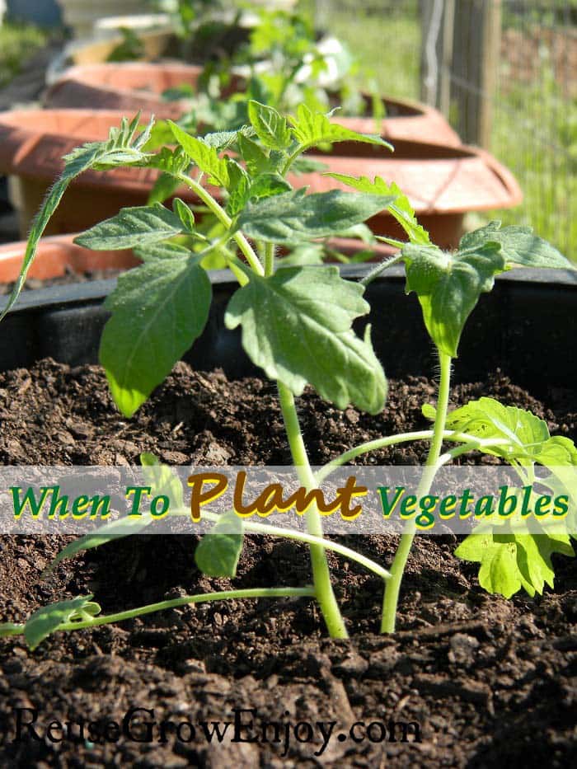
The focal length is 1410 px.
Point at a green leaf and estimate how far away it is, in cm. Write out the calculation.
Pixel: (309, 334)
Edge pixels: (248, 283), (383, 398)
Apparent size = sqrt((383 - 248)^2 + (398 - 283)^2) = 177 px
True size ≈ 5.6 cm
Distance from the camera = focal length * true size / apparent size = 1410 * 5.6 / 177 = 44.6 cm
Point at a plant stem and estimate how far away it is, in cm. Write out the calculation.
Pixel: (420, 491)
Edge pixels: (383, 632), (450, 358)
Apparent size = sqrt((450 - 383)^2 + (632 - 358)^2) = 282 px
True size ≈ 10.2 cm
Distance from the camera = focal length * true size / apparent size = 1410 * 10.2 / 282 = 51.0 cm
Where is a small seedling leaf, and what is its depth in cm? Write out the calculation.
Pixel: (152, 326)
Edge pixels: (116, 402), (185, 259)
Apparent size = sqrt((185 - 116)^2 + (402 - 259)^2) = 159 px
True size ≈ 5.0 cm
Distance from the camera = focal length * true size / apparent size = 1410 * 5.0 / 159 = 44.3 cm
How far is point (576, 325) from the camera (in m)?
0.663
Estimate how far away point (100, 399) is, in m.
0.658
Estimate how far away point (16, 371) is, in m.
0.662
